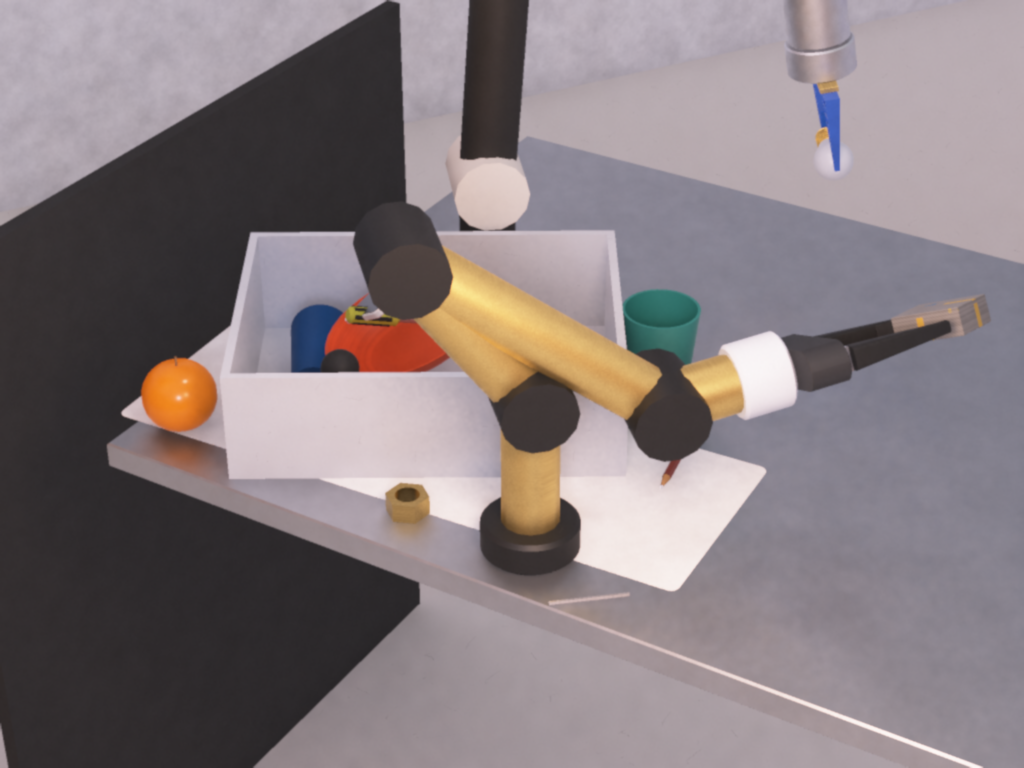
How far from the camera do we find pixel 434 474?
6.782ft

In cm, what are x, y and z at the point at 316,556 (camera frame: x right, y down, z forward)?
(-28.4, 25.0, 297.9)

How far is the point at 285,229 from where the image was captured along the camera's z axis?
2.673m

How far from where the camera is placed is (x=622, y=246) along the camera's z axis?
247.8 centimetres

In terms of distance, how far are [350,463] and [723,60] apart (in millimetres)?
3277

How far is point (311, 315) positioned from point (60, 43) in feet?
7.690

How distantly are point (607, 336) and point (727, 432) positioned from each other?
194 millimetres

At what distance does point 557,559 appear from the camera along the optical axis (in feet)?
6.324

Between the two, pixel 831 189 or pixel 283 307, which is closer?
pixel 283 307

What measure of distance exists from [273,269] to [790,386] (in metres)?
0.664

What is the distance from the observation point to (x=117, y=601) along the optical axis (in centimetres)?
257.8

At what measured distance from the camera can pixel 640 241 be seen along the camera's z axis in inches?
97.98

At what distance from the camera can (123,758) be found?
8.820 ft

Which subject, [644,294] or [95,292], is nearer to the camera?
[644,294]

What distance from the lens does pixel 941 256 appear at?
245.5 centimetres

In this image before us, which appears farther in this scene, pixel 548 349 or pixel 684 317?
pixel 684 317

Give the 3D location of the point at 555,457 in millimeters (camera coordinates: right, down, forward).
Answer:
(40, 68, 1895)
